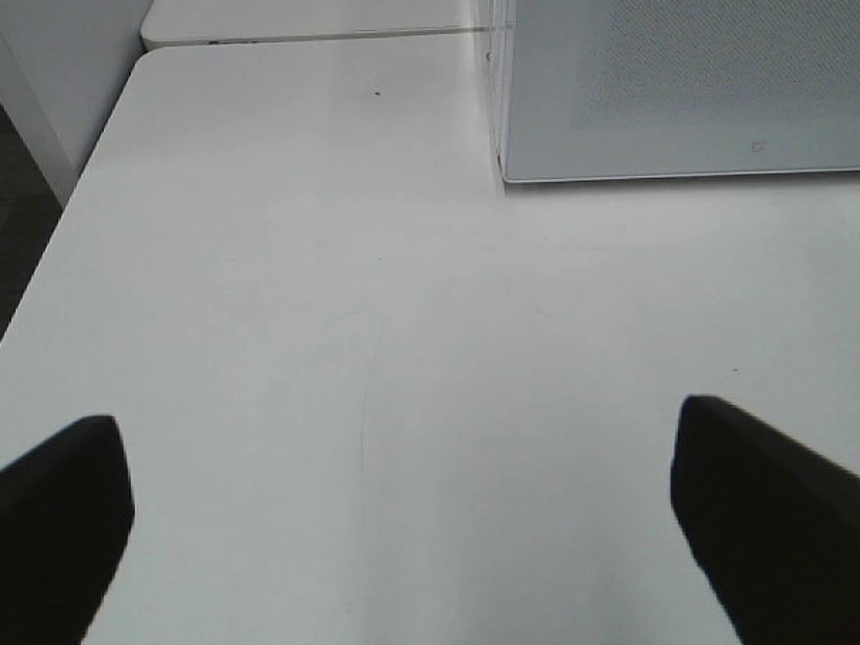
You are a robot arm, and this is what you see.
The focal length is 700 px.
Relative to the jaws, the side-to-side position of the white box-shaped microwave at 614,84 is 0.143 m right.
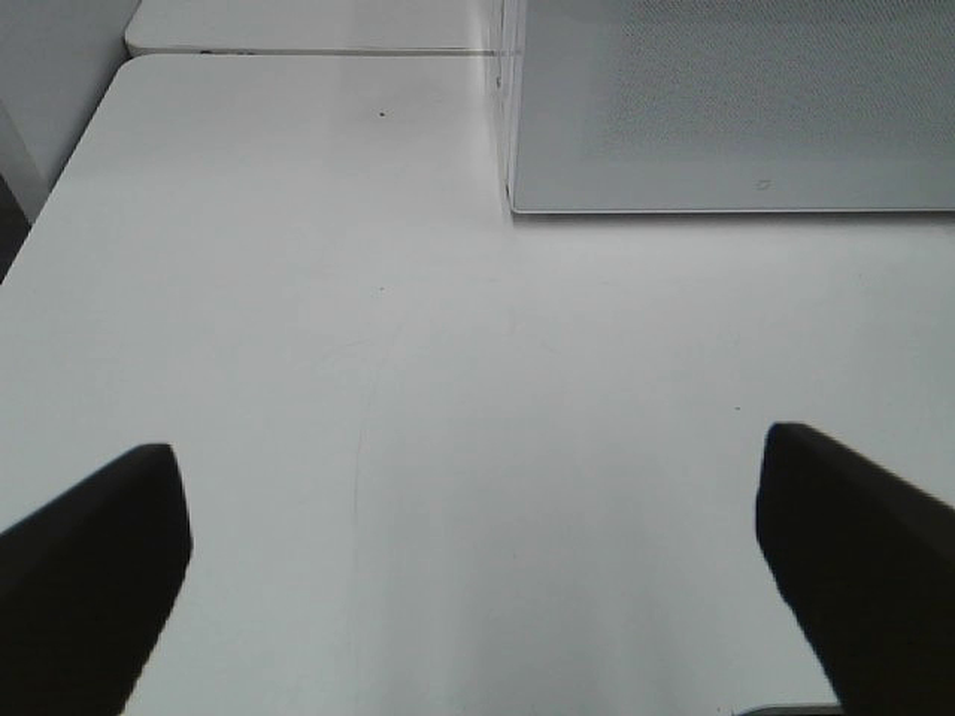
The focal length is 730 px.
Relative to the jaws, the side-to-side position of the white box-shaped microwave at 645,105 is 0.113 m right.
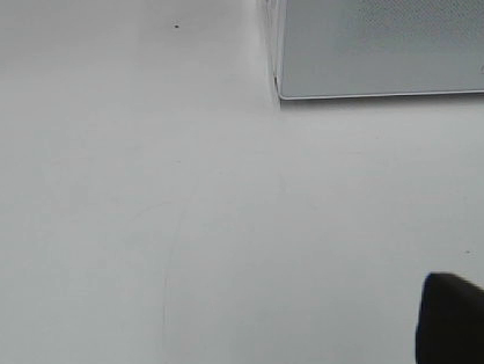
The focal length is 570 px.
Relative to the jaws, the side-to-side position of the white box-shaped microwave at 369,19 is 0.143 m right.
